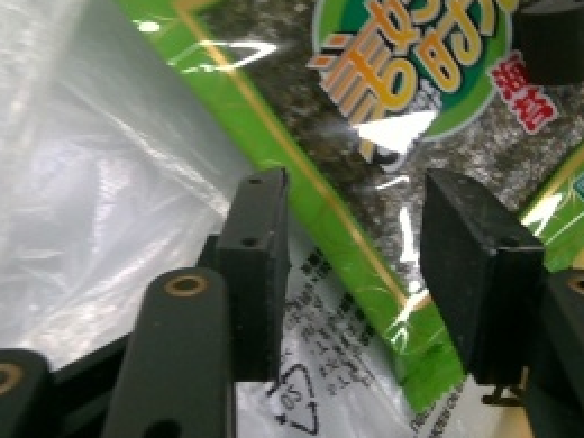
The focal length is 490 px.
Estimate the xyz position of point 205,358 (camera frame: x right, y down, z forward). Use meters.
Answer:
(-0.010, 0.016, 0.057)

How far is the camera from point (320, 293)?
0.136 m

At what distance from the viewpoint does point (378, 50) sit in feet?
0.410

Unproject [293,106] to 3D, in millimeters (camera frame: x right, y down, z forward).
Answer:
(0, -28, 121)

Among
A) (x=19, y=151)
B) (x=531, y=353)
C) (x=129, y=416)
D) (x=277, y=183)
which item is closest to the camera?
(x=129, y=416)

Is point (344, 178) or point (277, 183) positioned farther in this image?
point (344, 178)

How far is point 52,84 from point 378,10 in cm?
8.5

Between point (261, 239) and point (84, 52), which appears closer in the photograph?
point (261, 239)

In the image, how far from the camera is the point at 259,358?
77mm

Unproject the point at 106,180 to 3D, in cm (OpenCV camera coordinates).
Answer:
(-4.5, -0.9, 12.1)

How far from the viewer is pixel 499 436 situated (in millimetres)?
144

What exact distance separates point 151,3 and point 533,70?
0.324 ft

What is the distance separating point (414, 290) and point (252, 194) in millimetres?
59

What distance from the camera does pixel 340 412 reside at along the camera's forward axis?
0.420 ft

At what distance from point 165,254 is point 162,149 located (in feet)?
0.095

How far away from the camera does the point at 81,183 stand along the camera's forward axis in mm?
119

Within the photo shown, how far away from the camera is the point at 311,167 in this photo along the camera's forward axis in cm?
12.2

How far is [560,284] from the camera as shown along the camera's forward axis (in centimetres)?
6.7

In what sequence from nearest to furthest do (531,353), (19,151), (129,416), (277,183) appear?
(129,416) → (531,353) → (277,183) → (19,151)

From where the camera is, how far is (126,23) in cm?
12.8

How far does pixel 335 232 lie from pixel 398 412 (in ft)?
0.177

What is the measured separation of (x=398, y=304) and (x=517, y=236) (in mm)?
57

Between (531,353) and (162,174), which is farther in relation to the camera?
(162,174)
